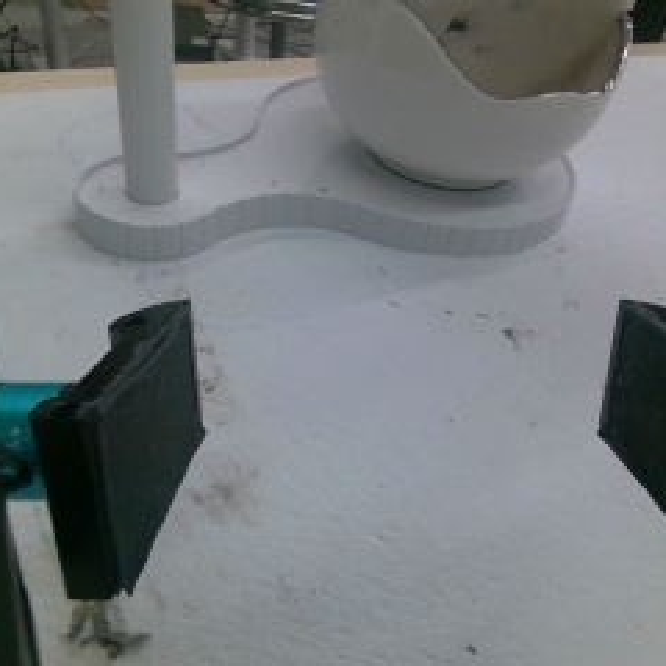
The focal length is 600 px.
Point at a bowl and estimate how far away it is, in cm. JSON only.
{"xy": [462, 137], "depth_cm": 24.0}
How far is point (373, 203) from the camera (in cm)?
26.3
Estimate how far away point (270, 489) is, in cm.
16.9
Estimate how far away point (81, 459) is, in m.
0.070
